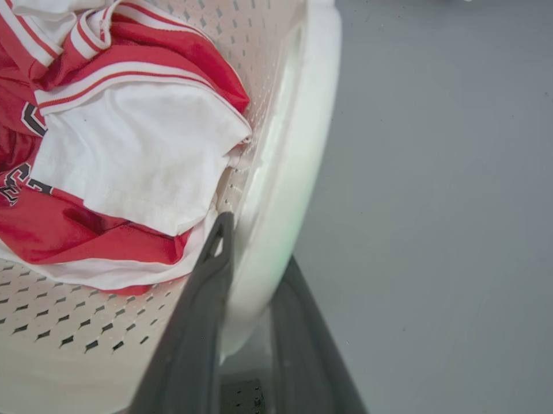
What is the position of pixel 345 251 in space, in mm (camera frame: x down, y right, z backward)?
(59, 91, -393)

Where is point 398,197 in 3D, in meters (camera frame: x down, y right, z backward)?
(-0.013, 0.166, -0.411)

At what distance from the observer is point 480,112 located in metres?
0.440

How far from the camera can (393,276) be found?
0.397 metres

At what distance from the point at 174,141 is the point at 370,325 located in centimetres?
33.6

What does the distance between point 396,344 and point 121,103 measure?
419mm

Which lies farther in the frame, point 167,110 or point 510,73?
point 510,73

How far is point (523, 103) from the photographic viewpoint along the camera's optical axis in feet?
1.476

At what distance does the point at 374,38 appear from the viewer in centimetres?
42.8

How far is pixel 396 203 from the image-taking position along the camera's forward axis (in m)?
0.410

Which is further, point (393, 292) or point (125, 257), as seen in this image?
point (393, 292)

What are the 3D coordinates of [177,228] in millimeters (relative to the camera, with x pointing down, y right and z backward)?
(16, -76, -211)

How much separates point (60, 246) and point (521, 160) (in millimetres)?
575

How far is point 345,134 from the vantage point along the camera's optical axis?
41.3cm

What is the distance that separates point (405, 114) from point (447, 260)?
0.692 feet

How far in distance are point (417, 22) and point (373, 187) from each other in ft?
0.858

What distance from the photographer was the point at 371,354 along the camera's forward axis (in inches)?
15.02

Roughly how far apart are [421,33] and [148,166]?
0.449 m

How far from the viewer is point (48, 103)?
19.1 centimetres

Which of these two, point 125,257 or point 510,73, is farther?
point 510,73

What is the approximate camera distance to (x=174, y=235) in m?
0.210
